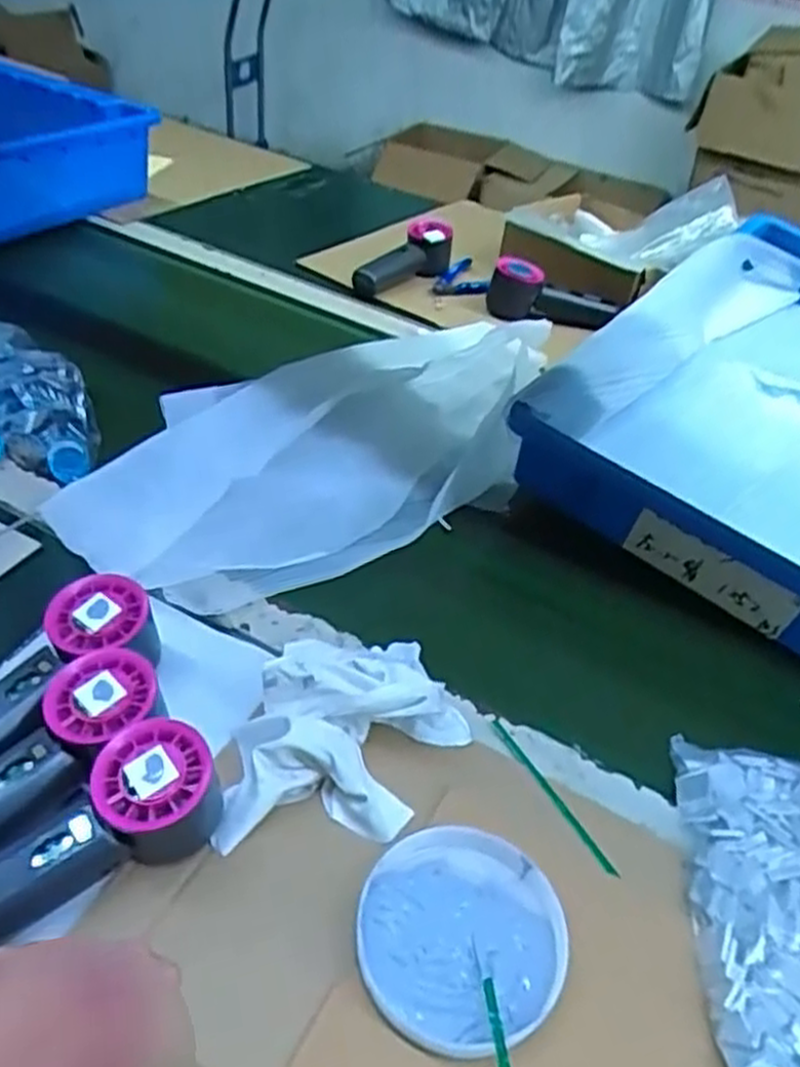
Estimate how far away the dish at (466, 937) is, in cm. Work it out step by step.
Endpoints: (462, 827), (462, 1060)
Actual size ≈ 11.4 cm
Size in the image = 1060 - 827 = 233 px
Focal length ≈ 790 px
Depth = focal length * actual size / size in the image = 790 * 11.4 / 233 = 38.7 cm
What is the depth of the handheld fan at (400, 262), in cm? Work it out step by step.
Endpoints: (351, 277), (452, 240)
Actual size ≈ 13.2 cm
Size in the image = sqrt((452 - 351)^2 + (277 - 240)^2) = 108 px
Depth = focal length * actual size / size in the image = 790 * 13.2 / 108 = 96.6 cm
